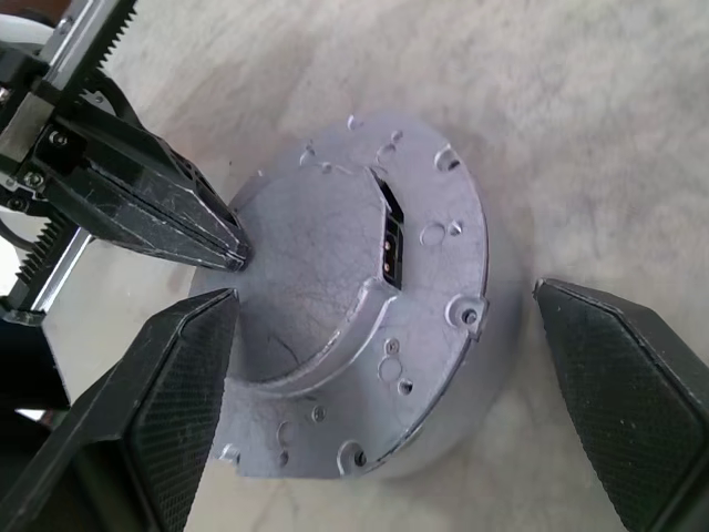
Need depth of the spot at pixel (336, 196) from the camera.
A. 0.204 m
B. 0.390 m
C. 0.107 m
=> C.
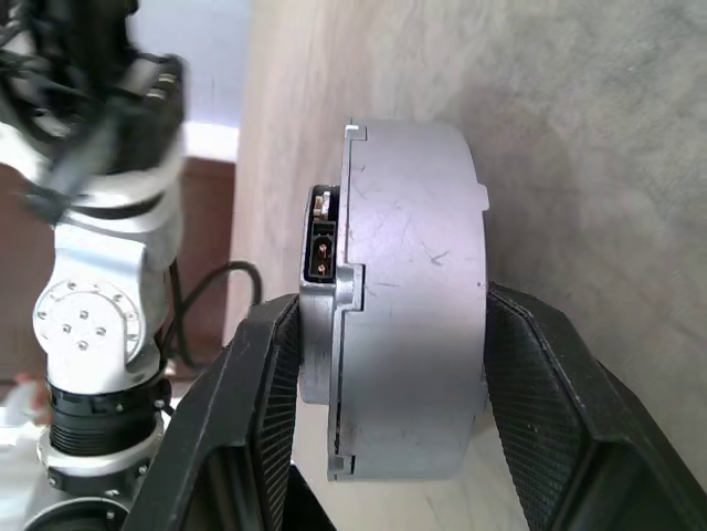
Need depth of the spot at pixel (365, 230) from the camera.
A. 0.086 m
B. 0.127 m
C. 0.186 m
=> A.
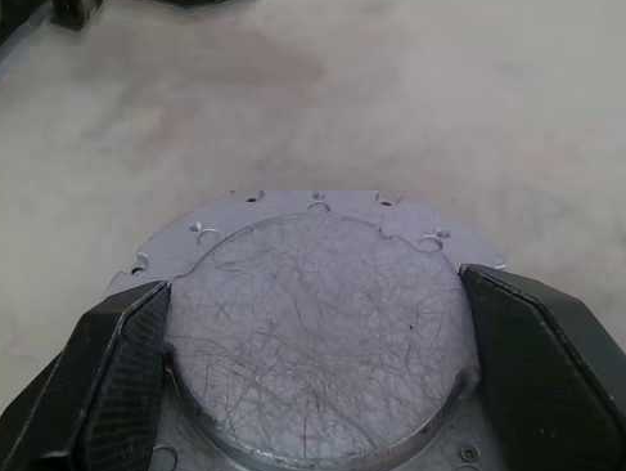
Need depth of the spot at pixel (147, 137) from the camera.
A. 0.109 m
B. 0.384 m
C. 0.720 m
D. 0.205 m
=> D.
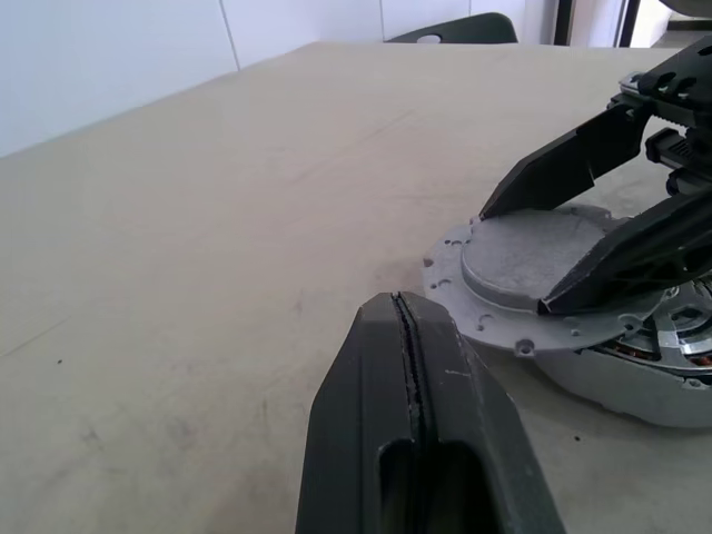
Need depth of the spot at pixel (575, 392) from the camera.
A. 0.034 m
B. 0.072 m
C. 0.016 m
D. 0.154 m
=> D.
